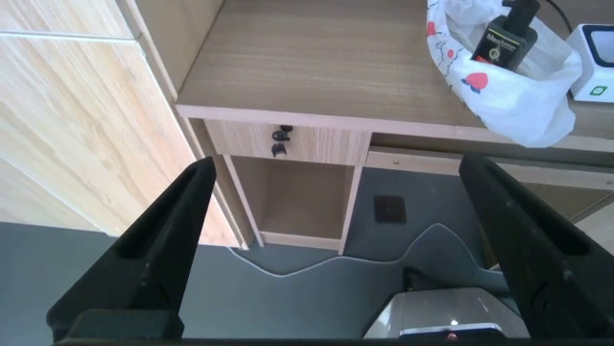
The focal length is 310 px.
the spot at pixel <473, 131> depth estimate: 0.475 m
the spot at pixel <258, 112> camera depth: 0.489 m
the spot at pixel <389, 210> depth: 1.172 m
